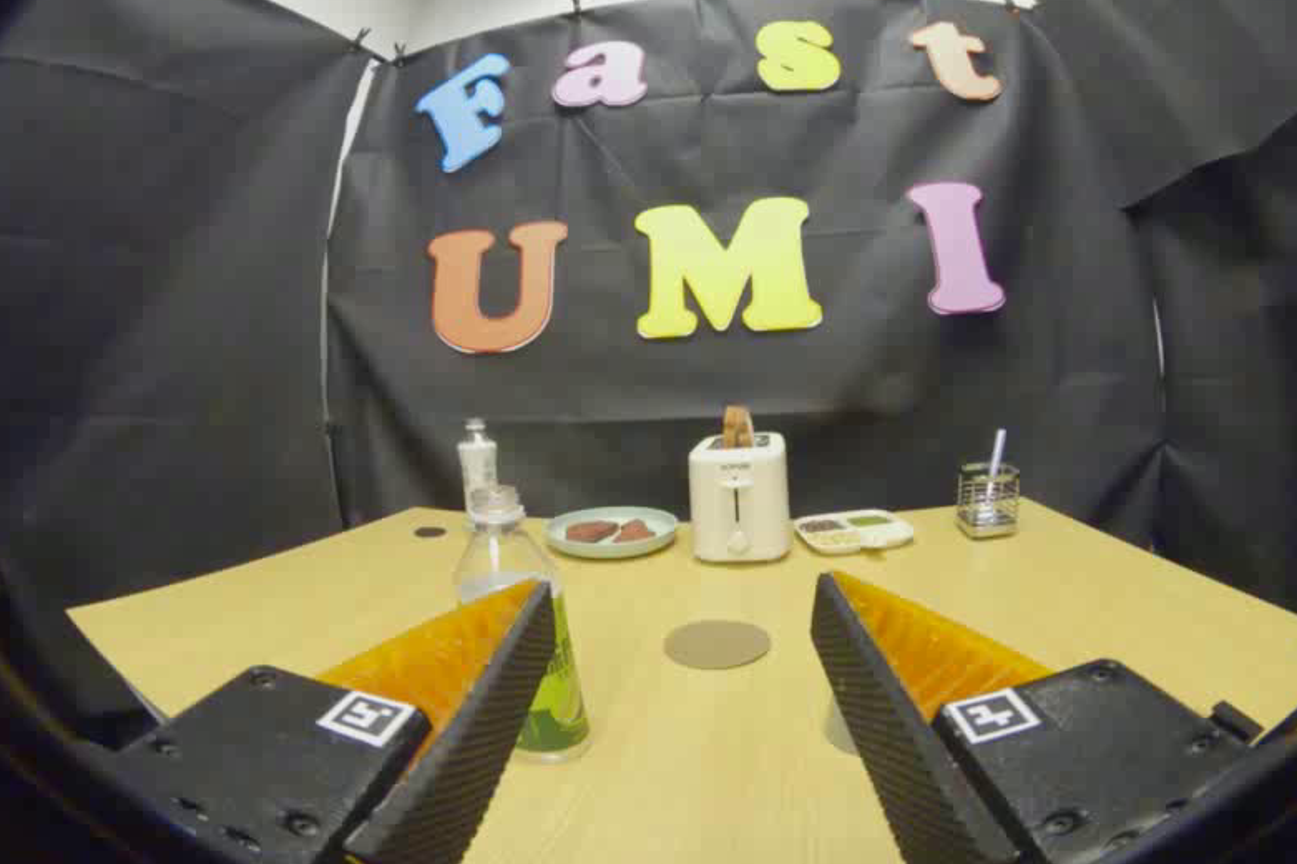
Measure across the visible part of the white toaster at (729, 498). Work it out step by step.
Physical size ≈ 12.0 cm
Edges: (691, 501), (788, 495)
Apparent size = √((788 - 691)² + (501 - 495)²) = 97 px
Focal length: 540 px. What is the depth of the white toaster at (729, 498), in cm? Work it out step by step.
Depth = focal length × physical size / apparent size = 540 × 12.0 / 97 = 66.8 cm
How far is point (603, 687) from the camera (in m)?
0.338
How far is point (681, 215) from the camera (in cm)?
102.3
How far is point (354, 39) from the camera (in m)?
0.986
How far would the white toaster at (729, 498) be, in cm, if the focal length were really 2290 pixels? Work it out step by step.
Depth = focal length × physical size / apparent size = 2290 × 12.0 / 97 = 283.3 cm
